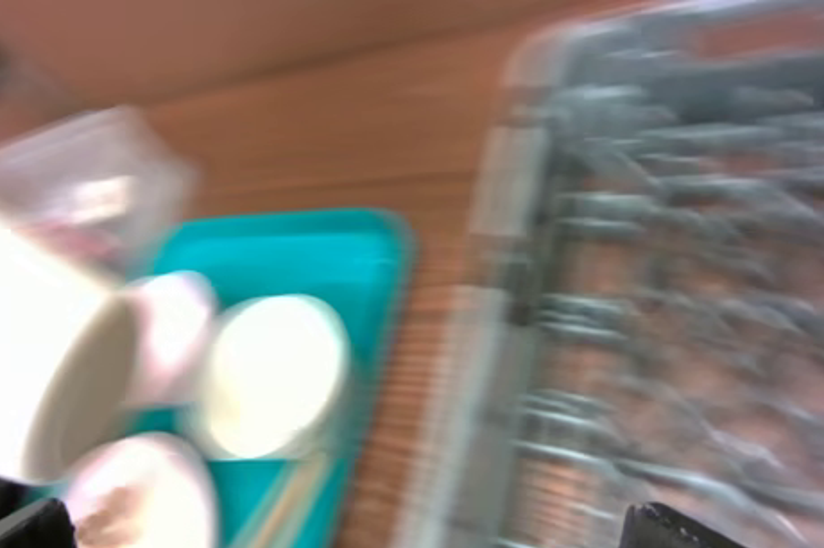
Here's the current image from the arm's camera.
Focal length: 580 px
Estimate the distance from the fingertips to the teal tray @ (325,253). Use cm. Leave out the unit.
40.6
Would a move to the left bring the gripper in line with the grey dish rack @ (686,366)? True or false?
False.
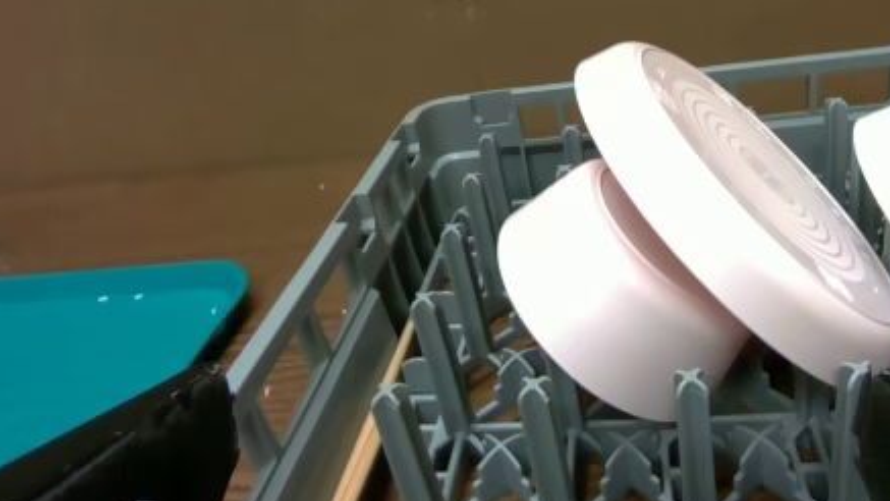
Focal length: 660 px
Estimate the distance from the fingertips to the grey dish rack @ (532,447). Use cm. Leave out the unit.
14.8
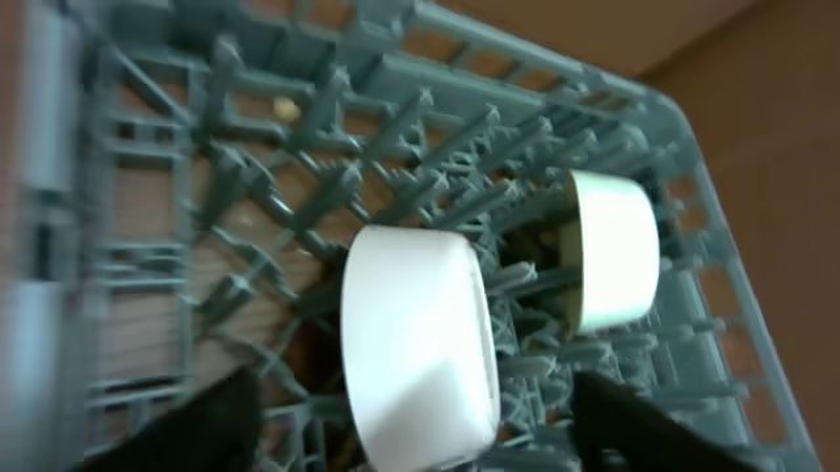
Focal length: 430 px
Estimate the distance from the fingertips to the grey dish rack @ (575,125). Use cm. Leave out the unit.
37.3
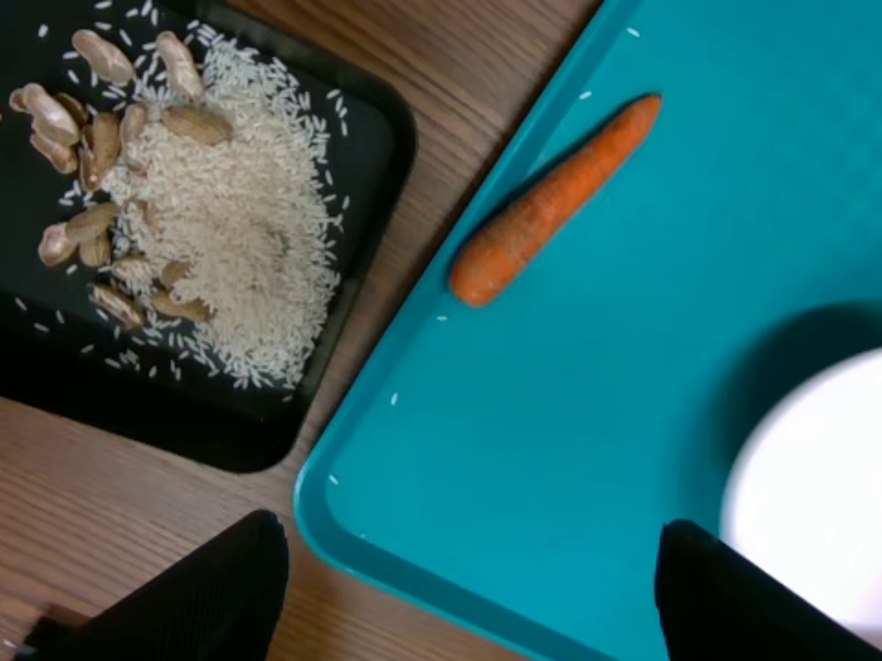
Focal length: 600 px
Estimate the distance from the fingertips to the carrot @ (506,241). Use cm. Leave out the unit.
18.8
